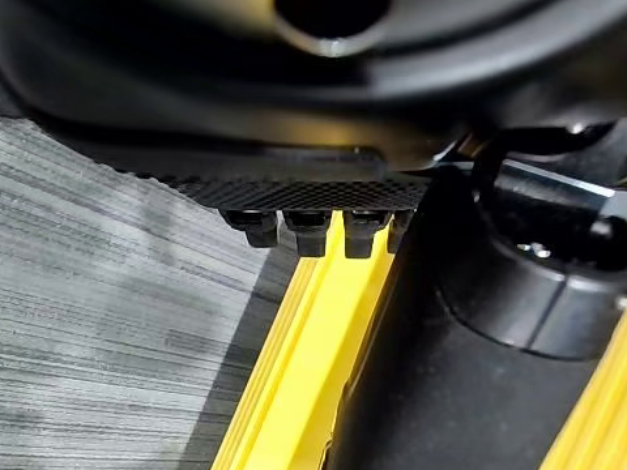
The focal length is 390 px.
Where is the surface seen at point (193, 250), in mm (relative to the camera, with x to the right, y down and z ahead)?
(-176, 25, 603)

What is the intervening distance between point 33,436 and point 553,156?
2.268 feet

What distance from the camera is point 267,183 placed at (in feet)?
0.336

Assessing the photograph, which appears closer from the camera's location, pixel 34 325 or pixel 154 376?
pixel 34 325

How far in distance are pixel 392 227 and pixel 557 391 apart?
0.119m

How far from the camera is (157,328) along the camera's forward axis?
59.3cm

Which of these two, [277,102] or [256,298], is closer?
[277,102]

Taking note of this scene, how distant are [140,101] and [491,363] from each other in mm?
67

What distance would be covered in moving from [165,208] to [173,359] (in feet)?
0.754

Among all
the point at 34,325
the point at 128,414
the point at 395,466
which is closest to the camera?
the point at 395,466

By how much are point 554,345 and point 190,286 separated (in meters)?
0.594

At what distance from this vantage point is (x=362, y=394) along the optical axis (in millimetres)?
78

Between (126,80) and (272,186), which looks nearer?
(126,80)

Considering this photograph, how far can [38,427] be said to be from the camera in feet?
1.764

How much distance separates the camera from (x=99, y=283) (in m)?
0.553

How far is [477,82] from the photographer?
4.9 centimetres

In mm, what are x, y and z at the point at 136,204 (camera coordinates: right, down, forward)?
(-236, -38, 562)

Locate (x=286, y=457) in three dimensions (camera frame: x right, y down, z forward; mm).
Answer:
(-38, 313, 529)

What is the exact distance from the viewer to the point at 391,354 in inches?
2.85

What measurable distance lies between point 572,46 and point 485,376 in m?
0.051

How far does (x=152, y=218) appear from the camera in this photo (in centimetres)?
57.3

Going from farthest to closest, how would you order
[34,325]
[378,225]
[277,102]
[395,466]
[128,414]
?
1. [128,414]
2. [34,325]
3. [378,225]
4. [395,466]
5. [277,102]

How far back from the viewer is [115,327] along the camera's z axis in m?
0.568
